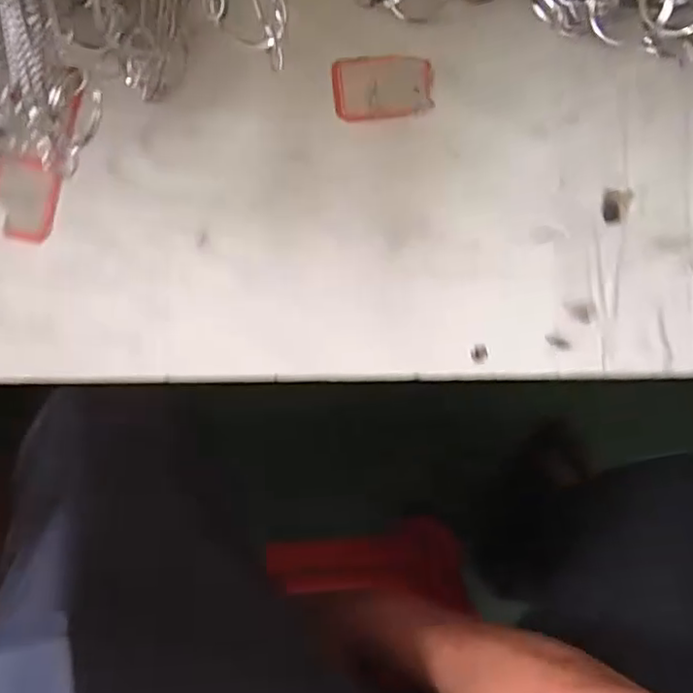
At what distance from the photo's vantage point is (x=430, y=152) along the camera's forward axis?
0.229 metres

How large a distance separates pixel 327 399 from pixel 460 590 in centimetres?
26.5

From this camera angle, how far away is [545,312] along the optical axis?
9.25 inches

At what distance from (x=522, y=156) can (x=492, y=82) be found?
29mm

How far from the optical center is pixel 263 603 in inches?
16.55

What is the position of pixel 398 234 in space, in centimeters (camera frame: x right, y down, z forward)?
(1.9, -4.1, 23.0)

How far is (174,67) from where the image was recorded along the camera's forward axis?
22.1cm

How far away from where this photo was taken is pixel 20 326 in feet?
0.719

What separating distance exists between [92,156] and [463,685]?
338 millimetres

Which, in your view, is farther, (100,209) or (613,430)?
(613,430)

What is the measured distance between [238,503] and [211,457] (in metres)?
0.037

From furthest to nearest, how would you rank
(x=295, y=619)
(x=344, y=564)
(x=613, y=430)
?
(x=613, y=430) > (x=344, y=564) > (x=295, y=619)

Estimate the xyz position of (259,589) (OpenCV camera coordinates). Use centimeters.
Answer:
(-5.9, 16.4, 42.4)

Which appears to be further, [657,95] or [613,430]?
[613,430]

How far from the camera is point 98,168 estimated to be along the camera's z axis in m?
0.221

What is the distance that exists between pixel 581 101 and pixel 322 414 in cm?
56.3

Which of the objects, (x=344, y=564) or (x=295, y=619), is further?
(x=344, y=564)

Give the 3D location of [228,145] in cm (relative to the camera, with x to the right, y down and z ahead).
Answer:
(-4.2, -7.2, 22.4)

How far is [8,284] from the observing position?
220 mm

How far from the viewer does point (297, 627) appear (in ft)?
1.377

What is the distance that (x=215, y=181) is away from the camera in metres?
0.224

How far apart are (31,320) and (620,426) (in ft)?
2.658

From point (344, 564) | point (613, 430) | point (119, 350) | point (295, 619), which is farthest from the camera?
point (613, 430)
